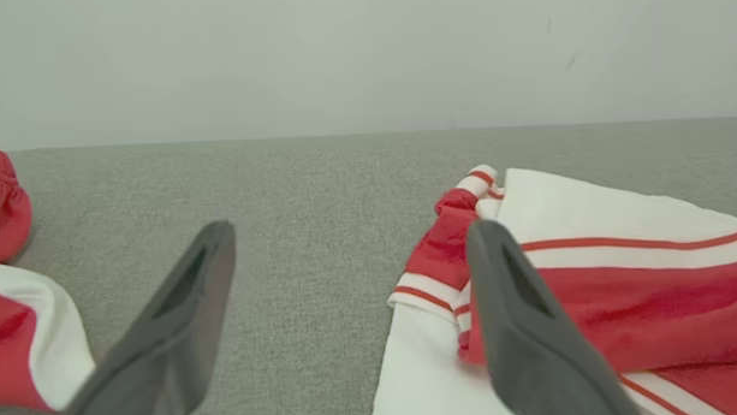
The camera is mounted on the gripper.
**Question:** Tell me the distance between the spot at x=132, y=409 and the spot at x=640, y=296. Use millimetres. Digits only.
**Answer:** 192

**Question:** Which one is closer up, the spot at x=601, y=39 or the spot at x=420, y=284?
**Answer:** spot at x=420, y=284

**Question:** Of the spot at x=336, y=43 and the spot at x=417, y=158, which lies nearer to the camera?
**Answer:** spot at x=417, y=158

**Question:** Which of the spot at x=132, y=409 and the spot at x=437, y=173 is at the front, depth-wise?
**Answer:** spot at x=132, y=409

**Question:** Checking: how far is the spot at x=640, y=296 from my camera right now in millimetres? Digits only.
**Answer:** 216

